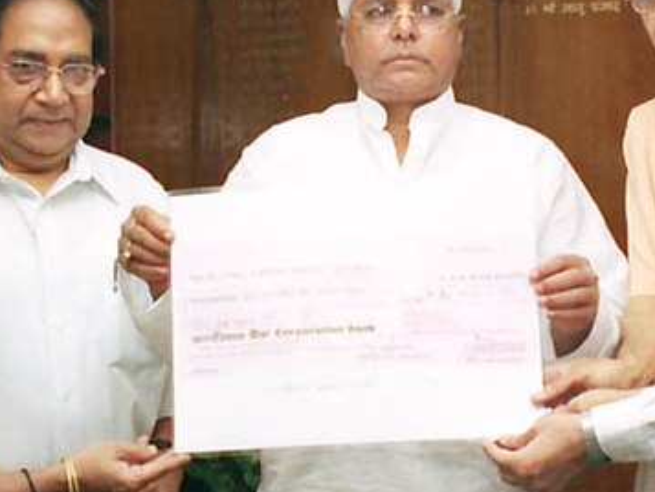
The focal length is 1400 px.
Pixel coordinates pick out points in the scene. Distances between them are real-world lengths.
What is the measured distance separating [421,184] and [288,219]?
19 centimetres

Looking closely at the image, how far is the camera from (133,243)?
2.09m

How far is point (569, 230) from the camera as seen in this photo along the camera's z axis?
2302 mm

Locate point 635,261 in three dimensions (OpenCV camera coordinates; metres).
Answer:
(0.51, 0.03, 2.29)

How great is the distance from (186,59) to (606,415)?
8.56ft

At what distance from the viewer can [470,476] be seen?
2183mm

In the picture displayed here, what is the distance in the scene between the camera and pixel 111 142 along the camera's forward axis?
4.28 meters

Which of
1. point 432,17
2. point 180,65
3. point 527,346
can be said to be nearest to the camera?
point 527,346

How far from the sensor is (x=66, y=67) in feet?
7.73

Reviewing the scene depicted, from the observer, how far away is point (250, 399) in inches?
77.0

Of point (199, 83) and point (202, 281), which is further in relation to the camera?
point (199, 83)

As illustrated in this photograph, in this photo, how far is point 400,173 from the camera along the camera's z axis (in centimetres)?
230

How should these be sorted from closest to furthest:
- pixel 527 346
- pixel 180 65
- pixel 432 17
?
pixel 527 346, pixel 432 17, pixel 180 65

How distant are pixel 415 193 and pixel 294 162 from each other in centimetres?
45

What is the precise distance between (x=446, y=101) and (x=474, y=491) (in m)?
0.64

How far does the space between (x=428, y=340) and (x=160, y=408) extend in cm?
67

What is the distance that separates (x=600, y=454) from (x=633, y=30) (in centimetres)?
199

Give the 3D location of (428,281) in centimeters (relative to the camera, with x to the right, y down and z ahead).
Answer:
(14, 5, 194)

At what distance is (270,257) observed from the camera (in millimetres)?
1967

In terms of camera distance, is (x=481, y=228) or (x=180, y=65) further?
(x=180, y=65)

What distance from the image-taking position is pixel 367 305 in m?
1.95

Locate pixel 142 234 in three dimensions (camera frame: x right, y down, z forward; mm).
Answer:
(-271, -17, 2066)
